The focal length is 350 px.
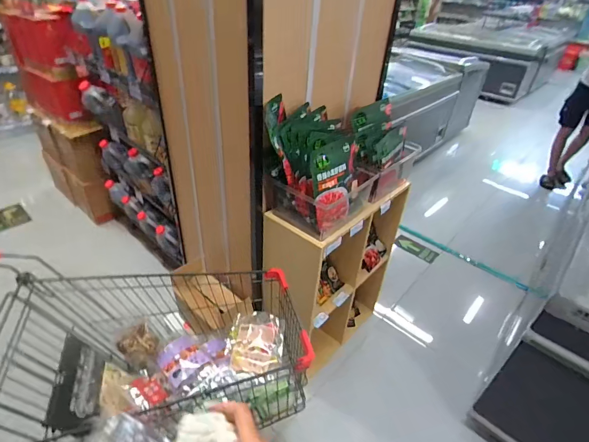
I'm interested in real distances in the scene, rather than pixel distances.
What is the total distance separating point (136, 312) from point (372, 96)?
3.910ft

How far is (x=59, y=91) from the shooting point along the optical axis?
2107mm

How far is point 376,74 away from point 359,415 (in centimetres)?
159.2

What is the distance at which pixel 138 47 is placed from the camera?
1406 millimetres

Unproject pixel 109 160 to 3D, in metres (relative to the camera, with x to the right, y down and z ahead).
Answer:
(-1.108, -0.363, 2.094)

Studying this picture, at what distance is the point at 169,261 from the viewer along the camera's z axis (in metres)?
2.43

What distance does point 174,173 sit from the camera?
152.1 centimetres

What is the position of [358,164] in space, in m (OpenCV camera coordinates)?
(0.232, -0.205, 1.271)

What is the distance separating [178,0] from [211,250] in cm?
96.1

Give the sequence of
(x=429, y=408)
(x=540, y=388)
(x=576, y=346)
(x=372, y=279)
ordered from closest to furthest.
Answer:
(x=576, y=346) < (x=540, y=388) < (x=429, y=408) < (x=372, y=279)

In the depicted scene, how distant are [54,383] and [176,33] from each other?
1049mm

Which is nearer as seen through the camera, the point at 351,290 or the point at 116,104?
the point at 351,290

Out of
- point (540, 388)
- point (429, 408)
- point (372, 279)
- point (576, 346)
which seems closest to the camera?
point (576, 346)

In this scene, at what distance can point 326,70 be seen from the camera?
4.349ft

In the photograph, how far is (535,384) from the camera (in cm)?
119.8

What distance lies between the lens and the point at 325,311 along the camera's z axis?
141.1 cm

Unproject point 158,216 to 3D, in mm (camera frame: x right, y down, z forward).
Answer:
(-816, -24, 2091)

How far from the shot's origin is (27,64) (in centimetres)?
208.1

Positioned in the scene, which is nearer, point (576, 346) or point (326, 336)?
point (576, 346)

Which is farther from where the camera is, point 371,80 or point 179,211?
point 179,211

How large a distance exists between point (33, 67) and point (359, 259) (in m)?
2.20

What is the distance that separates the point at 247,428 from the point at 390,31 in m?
1.39

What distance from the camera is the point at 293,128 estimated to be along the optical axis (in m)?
1.06
